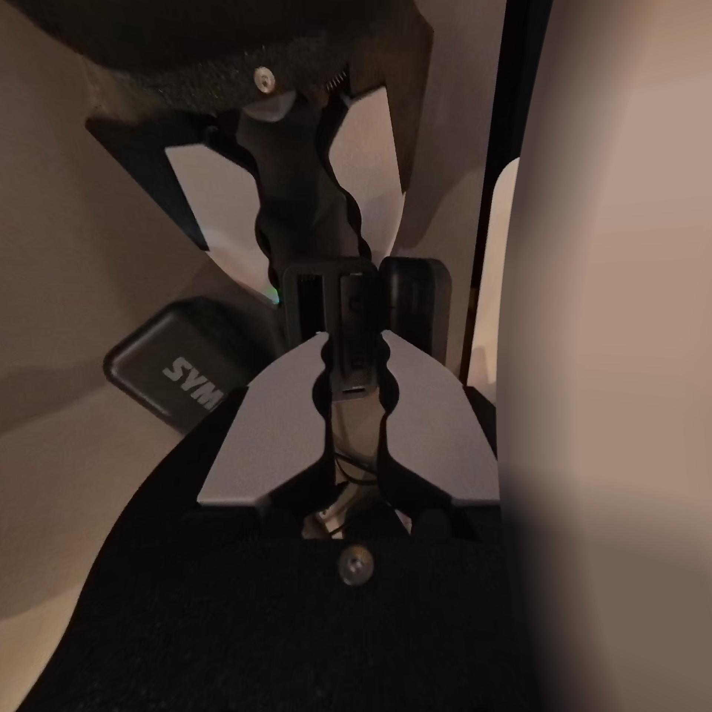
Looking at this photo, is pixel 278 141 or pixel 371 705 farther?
pixel 278 141

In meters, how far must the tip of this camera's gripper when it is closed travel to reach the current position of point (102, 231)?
0.144

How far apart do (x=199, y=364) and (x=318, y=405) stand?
0.068 m

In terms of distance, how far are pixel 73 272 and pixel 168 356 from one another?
3.42 inches

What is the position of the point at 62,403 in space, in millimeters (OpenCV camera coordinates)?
(-165, 27, 168)

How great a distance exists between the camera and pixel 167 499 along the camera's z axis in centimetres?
6.3

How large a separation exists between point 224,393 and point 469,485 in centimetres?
11.2

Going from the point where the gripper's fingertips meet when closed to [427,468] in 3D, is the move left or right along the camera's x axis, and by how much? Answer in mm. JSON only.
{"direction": "right", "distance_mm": 17}

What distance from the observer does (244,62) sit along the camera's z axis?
8.5 cm

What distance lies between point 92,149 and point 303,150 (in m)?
0.106

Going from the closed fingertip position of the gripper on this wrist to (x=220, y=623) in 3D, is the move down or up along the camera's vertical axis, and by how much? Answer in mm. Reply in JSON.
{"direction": "down", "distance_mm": 47}

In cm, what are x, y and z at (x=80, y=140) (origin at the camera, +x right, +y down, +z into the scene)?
(-13.4, -10.5, 14.5)

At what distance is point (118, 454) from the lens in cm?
18.4

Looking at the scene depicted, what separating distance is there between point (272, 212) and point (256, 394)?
0.437 ft

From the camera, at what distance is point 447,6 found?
183mm

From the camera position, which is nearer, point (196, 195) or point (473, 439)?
point (473, 439)

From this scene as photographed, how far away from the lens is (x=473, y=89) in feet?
0.656

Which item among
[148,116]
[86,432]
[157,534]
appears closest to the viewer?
[157,534]

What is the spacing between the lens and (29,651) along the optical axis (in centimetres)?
19.3

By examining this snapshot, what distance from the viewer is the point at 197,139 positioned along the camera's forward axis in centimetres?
10.0

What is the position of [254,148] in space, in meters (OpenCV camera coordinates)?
(-0.058, -0.118, 0.169)

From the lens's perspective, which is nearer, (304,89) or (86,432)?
(304,89)

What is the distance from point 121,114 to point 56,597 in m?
0.276

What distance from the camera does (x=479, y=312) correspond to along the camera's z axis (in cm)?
24.0

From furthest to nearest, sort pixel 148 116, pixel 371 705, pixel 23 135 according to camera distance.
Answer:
1. pixel 23 135
2. pixel 148 116
3. pixel 371 705

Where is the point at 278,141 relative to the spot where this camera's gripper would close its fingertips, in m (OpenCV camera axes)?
(-0.045, -0.115, 0.028)

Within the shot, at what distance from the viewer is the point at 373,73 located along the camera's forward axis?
9.8 centimetres
